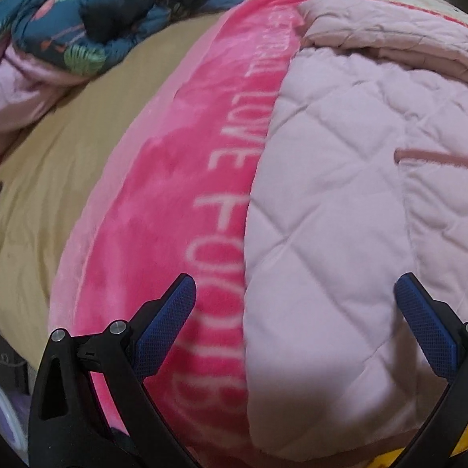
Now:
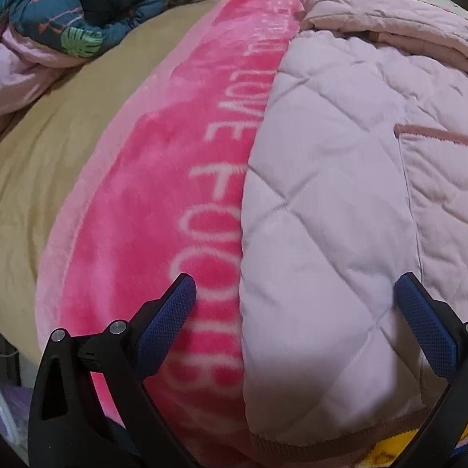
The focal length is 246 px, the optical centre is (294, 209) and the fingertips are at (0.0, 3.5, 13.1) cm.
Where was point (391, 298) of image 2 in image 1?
[390, 325]
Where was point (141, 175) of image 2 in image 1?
[147, 203]
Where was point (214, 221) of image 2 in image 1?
[218, 253]
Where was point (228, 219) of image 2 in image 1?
[232, 251]
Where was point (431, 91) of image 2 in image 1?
[432, 109]
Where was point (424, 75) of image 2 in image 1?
[425, 92]
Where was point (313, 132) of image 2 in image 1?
[313, 163]
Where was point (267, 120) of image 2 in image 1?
[268, 150]
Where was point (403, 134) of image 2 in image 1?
[403, 160]
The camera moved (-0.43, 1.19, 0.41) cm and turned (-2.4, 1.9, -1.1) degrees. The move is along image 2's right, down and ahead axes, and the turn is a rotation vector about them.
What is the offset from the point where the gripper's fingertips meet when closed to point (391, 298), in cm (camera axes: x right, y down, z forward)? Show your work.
In image 1: (390, 325)
Lens distortion: too large to triangulate
Depth by eye ≈ 9.7 cm
Right of the camera ≈ 4.3 cm
Down from the camera ≈ 3.9 cm
Offset = (right, down, depth) − fingertips = (4.3, 3.9, 9.7) − (0.0, 3.5, 13.1) = (4.3, 0.4, -3.4) cm
Is that point where the fingertips would close? maybe
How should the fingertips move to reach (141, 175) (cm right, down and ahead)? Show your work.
In image 1: (147, 203)
Lens distortion: too large to triangulate
Depth by eye ≈ 15.9 cm
Right of the camera ≈ -11.6 cm
Down from the camera ≈ -2.6 cm
Offset = (right, down, depth) − fingertips = (-11.6, -2.6, 15.9) − (0.0, 3.5, 13.1) = (-11.6, -6.1, 2.8) cm
Is that point where the fingertips would close? no
